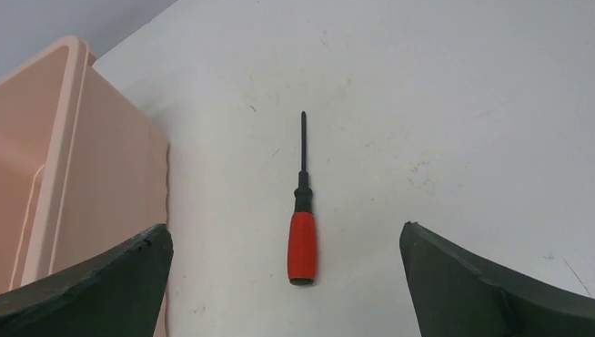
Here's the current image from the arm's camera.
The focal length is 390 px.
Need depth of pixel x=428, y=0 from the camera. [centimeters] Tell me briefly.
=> Pixel x=428, y=0 sits 38 cm from the camera.
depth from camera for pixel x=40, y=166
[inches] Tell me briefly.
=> The range from the camera to pixel x=40, y=166 is 18 in.
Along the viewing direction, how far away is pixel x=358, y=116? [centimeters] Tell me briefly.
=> Seen from the camera, pixel x=358, y=116 lies at a depth of 35 cm.
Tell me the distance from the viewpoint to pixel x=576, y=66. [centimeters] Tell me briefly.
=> The distance between the lens and pixel x=576, y=66 is 29 cm.
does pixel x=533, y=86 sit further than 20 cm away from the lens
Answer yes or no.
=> yes
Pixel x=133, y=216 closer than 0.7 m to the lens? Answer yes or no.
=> yes
